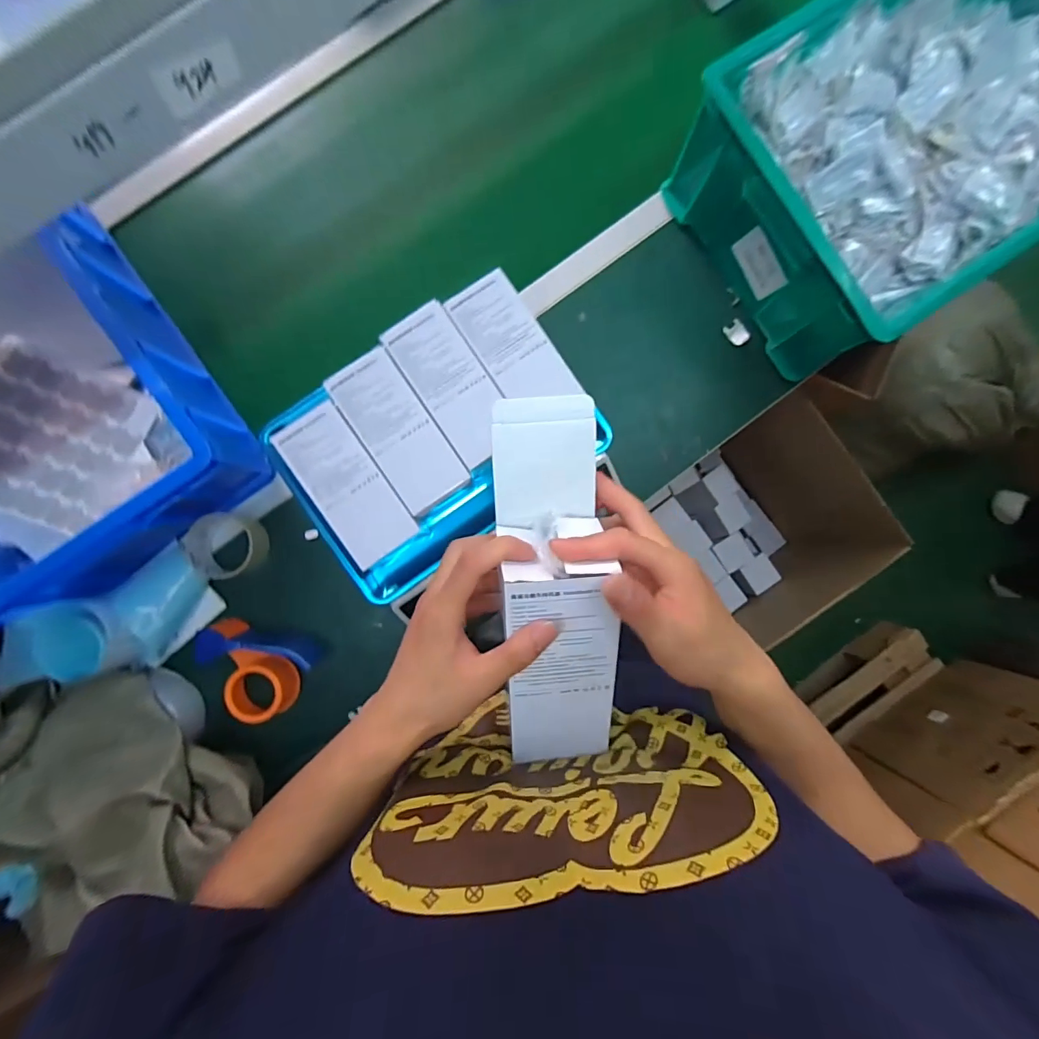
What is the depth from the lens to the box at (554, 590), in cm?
30.0
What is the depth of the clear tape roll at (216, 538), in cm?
60.6
